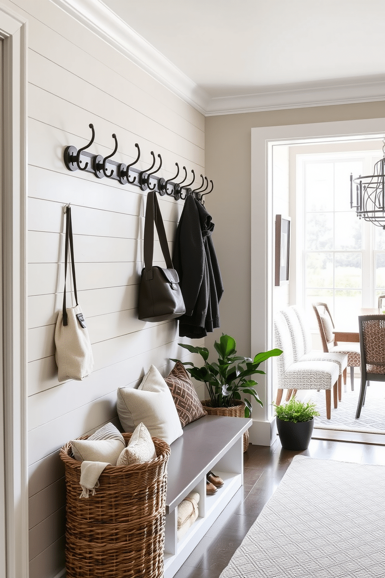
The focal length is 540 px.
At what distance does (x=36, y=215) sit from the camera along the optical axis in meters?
1.95

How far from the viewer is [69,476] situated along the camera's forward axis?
6.43 feet

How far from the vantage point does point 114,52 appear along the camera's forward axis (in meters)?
2.57

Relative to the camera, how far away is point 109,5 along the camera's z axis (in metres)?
2.36

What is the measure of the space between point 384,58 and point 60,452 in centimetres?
272

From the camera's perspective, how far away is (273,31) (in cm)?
269

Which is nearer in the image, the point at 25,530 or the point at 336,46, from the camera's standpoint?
the point at 25,530

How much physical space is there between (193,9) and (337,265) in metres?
4.14

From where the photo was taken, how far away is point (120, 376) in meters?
2.61

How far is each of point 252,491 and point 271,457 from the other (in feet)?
1.86

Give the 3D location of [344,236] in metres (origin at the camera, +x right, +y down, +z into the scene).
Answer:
(1.73, -0.59, 6.08)

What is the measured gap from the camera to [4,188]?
1.81 m

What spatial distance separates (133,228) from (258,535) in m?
1.63

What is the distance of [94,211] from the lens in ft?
7.71

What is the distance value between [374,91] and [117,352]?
7.88 ft

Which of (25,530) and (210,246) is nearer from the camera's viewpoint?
(25,530)

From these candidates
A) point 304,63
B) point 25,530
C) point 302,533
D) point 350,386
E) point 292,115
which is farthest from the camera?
point 350,386

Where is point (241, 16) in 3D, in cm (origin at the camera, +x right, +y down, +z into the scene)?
(23, -128, 251)

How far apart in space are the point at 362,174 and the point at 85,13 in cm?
445

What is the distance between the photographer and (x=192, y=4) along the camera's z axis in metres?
2.39

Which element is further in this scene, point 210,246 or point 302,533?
point 210,246

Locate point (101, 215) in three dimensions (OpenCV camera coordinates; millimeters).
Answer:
(-409, -330, 2408)

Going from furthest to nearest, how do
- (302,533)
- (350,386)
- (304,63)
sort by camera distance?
(350,386) > (304,63) > (302,533)
